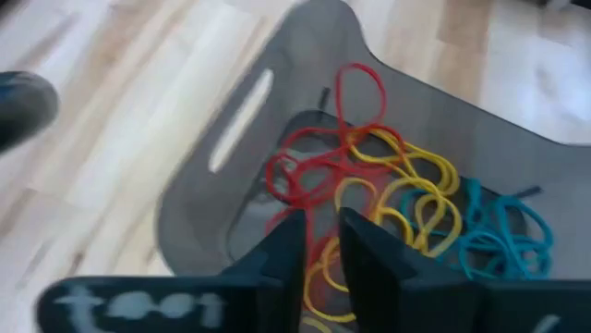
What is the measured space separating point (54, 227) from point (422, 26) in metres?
0.301

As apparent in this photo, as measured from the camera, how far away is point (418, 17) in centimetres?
25.6

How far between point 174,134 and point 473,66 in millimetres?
237

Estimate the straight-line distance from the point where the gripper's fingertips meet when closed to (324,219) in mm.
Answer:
73

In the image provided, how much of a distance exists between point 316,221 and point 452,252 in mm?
84

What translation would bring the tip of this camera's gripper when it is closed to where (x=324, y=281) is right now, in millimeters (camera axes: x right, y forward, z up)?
(5, 59, -44)

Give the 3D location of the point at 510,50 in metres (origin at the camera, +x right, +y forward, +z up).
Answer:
(0.181, 0.252, 0.101)

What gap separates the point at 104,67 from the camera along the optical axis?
0.210m

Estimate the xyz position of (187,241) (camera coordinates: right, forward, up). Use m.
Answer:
(-0.063, 0.173, -0.042)

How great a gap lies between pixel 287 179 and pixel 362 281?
11.6cm

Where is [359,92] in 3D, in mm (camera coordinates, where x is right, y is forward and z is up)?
(46, 220, 57)

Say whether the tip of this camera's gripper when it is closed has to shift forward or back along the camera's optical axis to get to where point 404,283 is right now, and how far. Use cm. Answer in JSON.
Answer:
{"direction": "back", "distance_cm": 5.2}

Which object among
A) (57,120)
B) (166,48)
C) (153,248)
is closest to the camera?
(153,248)

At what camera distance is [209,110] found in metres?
0.205

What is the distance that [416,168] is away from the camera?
200 millimetres

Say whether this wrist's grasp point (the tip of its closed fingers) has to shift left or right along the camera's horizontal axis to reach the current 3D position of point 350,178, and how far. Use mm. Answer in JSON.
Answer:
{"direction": "right", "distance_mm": 24}

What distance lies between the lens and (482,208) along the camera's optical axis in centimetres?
18.8

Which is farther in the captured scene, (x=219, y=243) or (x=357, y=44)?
(x=357, y=44)

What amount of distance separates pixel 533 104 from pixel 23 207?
357mm

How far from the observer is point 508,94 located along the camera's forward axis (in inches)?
9.22

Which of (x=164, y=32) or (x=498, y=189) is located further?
(x=164, y=32)

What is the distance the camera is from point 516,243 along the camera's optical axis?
17.7 centimetres

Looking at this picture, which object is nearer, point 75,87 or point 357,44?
point 75,87

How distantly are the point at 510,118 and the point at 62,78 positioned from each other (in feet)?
1.068

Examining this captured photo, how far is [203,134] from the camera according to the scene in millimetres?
198

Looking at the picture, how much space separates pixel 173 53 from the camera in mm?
219

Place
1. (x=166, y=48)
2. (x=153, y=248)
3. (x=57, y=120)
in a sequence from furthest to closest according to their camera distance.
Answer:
(x=166, y=48)
(x=57, y=120)
(x=153, y=248)
